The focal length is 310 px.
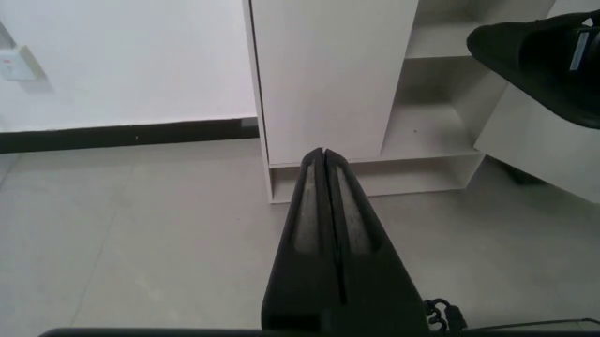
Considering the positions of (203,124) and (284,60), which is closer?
(284,60)

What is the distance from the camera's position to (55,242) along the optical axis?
2.134 feet

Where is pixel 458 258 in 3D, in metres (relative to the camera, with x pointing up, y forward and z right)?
(-0.178, 0.633, 0.339)

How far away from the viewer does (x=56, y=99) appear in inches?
29.04

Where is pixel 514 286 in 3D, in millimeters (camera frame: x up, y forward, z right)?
(-222, 591, 427)

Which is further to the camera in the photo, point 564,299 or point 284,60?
point 564,299

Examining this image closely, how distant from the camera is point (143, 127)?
2.652 feet

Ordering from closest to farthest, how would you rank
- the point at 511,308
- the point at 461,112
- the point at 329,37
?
the point at 329,37, the point at 511,308, the point at 461,112

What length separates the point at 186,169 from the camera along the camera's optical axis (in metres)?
0.789

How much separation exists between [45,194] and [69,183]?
0.178 ft

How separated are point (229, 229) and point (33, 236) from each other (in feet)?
1.384

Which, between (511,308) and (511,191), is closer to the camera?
(511,308)

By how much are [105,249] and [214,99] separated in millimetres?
421

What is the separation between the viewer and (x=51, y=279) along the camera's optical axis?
598 millimetres

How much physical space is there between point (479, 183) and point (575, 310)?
1.038ft

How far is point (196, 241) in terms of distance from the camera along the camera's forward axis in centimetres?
65.4

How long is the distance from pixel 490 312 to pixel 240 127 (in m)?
0.699

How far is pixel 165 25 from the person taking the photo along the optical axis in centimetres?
64.9

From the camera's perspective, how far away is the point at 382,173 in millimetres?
760

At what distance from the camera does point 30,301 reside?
56.9cm

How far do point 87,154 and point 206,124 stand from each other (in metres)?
0.330

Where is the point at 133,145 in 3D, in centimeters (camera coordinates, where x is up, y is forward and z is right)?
(7.7, 84.2, -44.8)

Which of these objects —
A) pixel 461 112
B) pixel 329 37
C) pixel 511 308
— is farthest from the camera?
pixel 461 112
